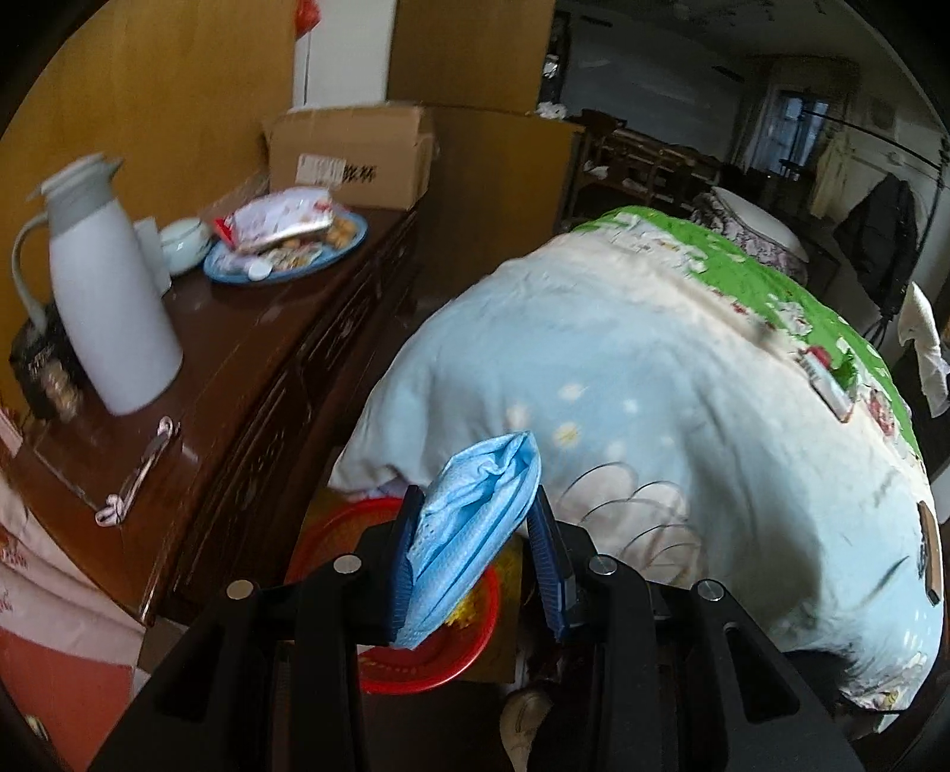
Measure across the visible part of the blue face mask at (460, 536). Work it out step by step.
Physical size ≈ 2.4 cm
Edge pixels: (422, 508), (491, 560)
Size in pixels = √((491 - 422)² + (560 - 508)²) = 86 px
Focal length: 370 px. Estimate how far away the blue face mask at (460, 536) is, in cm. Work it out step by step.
Depth = focal length × physical size / size in pixels = 370 × 2.4 / 86 = 10.3 cm
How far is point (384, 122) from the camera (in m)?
0.614
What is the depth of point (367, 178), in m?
0.707
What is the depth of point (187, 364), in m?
0.360
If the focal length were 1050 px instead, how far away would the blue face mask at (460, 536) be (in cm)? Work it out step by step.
Depth = focal length × physical size / size in pixels = 1050 × 2.4 / 86 = 29.3 cm
